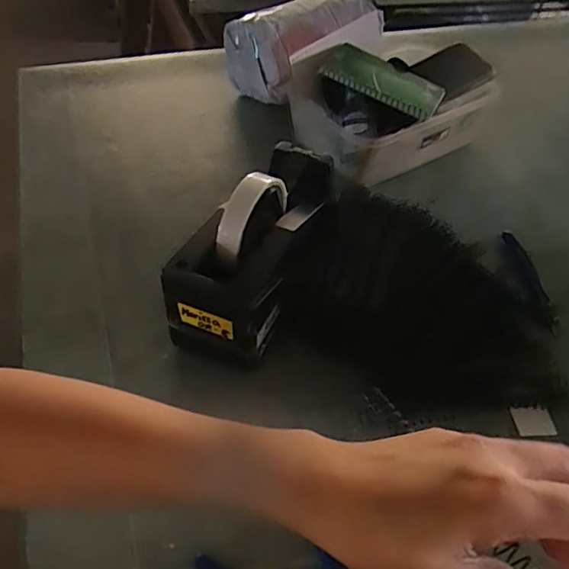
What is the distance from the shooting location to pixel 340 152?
0.60m

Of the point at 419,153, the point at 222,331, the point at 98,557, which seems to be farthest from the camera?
the point at 419,153

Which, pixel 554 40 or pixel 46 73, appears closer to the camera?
pixel 46 73

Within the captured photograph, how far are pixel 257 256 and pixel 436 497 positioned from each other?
24.1 centimetres

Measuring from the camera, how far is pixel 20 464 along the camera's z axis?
26.8 cm

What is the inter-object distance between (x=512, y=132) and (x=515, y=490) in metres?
0.68

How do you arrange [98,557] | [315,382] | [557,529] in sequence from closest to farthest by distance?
1. [557,529]
2. [98,557]
3. [315,382]

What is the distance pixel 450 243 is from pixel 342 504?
34.6 cm

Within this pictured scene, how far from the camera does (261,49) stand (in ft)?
2.21

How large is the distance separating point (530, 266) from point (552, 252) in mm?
43

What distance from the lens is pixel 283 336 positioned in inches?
17.15

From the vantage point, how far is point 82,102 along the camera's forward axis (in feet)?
2.35

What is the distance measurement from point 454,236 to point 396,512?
357mm

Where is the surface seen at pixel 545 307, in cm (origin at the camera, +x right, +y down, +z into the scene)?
(24.1, 2.1, 50.1)

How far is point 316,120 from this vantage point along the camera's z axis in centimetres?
61.2

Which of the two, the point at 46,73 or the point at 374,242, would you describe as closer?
the point at 374,242

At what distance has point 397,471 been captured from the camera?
0.21m

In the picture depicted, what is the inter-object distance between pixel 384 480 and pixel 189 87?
0.69 m

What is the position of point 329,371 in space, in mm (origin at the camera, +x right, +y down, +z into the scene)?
(38, 72, 450)

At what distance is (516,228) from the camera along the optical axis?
582 millimetres

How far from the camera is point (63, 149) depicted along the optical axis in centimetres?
68.0

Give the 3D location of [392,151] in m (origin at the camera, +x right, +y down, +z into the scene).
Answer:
(0.118, -0.145, 0.592)
